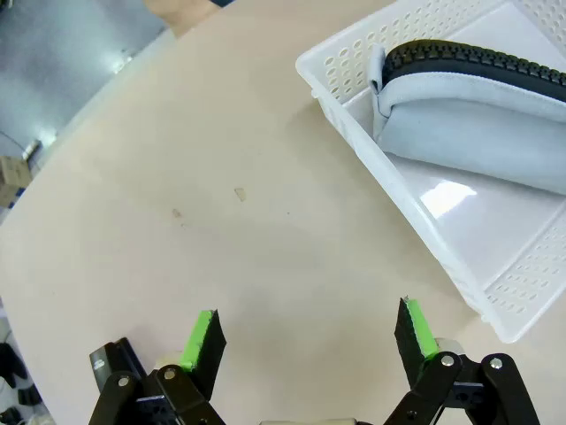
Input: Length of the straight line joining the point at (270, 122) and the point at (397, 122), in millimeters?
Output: 115mm or so.
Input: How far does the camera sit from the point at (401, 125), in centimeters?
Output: The depth is 19.4cm.
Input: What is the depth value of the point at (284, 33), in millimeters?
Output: The depth is 278mm.
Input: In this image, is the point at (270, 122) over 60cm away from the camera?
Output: No
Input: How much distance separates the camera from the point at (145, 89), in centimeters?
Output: It's about 29.9cm away.
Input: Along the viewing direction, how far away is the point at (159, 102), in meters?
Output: That's 0.292m.
